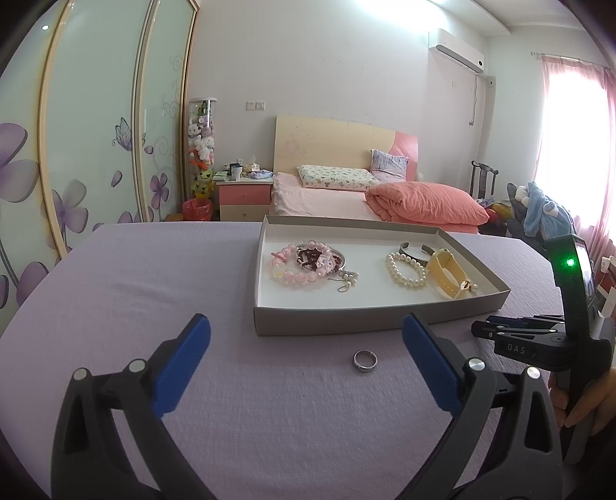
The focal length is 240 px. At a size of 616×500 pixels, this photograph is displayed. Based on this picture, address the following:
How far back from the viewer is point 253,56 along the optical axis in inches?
61.42

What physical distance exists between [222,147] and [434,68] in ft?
8.17

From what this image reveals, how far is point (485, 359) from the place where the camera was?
0.17m

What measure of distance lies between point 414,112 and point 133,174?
2593mm

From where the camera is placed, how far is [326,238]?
0.37 meters

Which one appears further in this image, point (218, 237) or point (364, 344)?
point (218, 237)

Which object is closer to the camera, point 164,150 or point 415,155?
point 164,150

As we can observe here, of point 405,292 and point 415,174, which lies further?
point 415,174

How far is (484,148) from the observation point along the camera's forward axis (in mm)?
2211

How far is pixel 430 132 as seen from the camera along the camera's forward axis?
216.2 cm

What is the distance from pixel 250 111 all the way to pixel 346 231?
1.98 metres

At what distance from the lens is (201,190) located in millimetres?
1884

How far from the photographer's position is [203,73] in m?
1.54

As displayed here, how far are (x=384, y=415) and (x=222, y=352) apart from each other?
13.9 cm

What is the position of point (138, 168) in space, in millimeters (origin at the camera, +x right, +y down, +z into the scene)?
(-1031, -507, 1116)

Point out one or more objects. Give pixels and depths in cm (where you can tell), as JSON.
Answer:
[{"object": "silver ring", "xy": [365, 360]}, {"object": "tray", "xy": [385, 319], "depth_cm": 20.4}]

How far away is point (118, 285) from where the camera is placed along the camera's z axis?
0.730 feet

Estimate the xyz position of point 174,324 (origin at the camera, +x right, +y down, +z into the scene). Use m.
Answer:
(-0.126, 0.071, 0.193)
